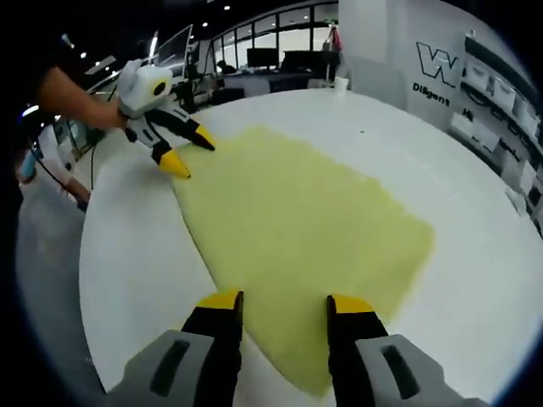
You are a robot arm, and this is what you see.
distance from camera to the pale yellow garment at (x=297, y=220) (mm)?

Maybe 171 millimetres.

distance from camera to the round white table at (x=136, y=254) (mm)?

Maybe 143 millimetres.

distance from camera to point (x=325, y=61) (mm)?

Maybe 1734 millimetres.

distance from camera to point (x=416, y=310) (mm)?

Maybe 105 millimetres.

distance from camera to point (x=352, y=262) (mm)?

Maybe 139 millimetres.

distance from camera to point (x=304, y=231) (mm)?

Maybe 163 millimetres.

